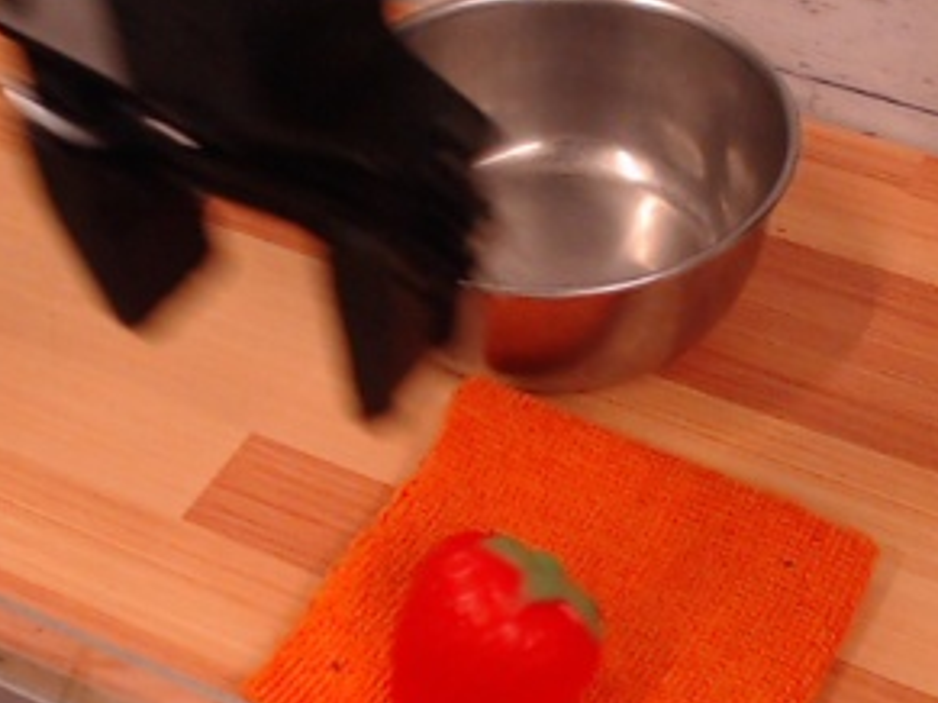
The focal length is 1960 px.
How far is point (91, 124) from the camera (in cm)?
34.4
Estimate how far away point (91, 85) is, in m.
0.347
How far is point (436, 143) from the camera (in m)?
0.305
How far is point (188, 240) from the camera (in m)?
0.381
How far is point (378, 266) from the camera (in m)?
0.318
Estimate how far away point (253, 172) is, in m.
0.335
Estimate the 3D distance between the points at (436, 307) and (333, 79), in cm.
5.5
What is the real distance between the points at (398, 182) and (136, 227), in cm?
7.2
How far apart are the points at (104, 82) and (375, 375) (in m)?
0.072
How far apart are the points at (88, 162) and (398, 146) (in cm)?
7.0
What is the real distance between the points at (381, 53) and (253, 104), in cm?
2.3
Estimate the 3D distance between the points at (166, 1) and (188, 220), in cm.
8.0
